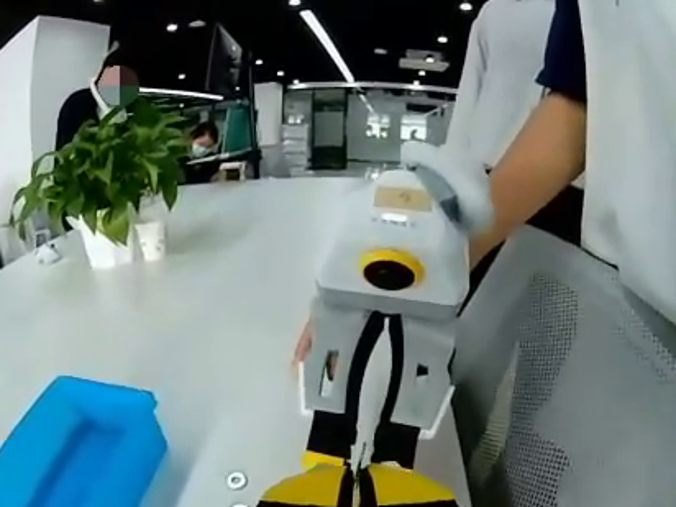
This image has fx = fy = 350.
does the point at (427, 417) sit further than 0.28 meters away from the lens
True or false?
false
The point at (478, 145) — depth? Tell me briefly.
It's about 0.56 meters away.
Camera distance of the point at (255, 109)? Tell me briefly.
The point at (255, 109) sits about 1.74 meters away.
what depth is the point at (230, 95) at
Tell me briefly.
Roughly 1.77 meters from the viewpoint.
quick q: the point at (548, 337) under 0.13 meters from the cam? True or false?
false
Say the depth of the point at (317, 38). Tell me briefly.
Approximately 4.18 meters.
